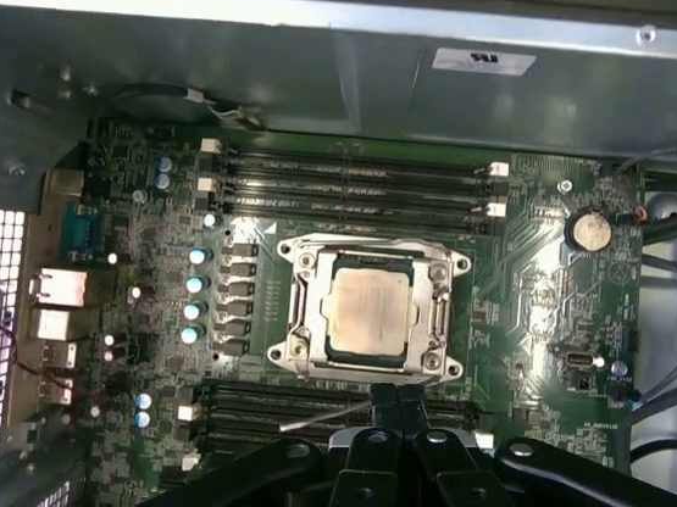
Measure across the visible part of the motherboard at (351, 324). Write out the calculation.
Real size ≈ 28.3 cm
Edge pixels: (100, 313), (636, 338)
Size in pixels = √((636 − 100)² + (338 − 313)²) = 537 px
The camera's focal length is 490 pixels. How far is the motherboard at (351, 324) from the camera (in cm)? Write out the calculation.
Depth = focal length × real size / size in pixels = 490 × 28.3 / 537 = 25.8 cm
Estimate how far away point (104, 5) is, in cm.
11.3
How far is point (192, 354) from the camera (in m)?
0.256
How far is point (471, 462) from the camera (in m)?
0.102
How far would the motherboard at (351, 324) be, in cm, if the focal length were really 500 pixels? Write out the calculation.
Depth = focal length × real size / size in pixels = 500 × 28.3 / 537 = 26.4 cm
